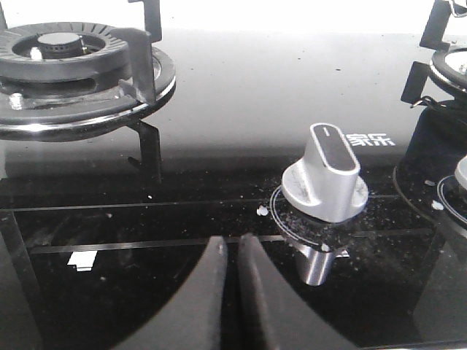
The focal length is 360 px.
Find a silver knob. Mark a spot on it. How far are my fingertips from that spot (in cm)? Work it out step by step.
Where the fingertips would meet: pixel (232, 262), depth ≈ 11.6 cm
Silver knob: pixel (323, 185), depth ≈ 16.4 cm
Ahead = object depth − fingertip depth = 16.4 − 11.6 = 4.8 cm
Right of the fingertips ≈ 4.1 cm
Down from the fingertips ≈ -2.2 cm
Distance = √(ahead² + right² + down²) = √(4.8² + 4.1² + (-2.2)²) = 6.7 cm
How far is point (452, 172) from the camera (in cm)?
23.0
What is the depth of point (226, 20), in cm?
56.3
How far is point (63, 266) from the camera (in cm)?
16.0
